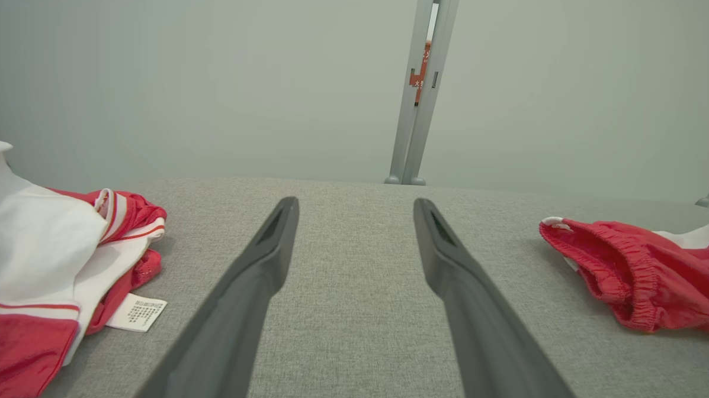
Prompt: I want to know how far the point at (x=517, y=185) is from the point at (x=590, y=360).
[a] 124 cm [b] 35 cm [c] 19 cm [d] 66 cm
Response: [d]

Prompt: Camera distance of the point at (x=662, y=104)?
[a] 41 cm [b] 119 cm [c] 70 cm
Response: [c]

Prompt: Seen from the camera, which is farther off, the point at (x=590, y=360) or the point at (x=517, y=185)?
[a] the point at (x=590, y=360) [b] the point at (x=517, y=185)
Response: [b]

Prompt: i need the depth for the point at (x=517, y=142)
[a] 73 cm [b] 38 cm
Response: [a]

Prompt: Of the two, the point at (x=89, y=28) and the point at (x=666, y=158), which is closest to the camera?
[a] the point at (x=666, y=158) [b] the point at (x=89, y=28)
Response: [b]

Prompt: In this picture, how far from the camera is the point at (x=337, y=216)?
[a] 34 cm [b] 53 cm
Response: [a]

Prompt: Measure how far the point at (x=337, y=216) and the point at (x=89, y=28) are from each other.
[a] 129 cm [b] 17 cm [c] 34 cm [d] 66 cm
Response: [d]

